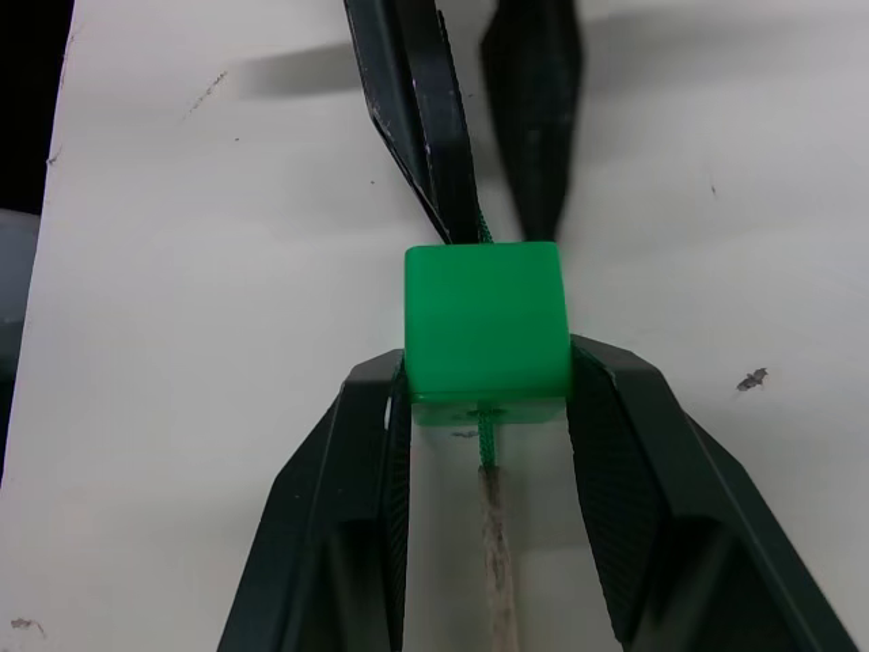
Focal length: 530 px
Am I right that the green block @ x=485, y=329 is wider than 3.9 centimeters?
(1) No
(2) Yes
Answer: 1
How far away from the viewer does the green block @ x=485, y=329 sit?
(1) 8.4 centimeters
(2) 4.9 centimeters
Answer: 1
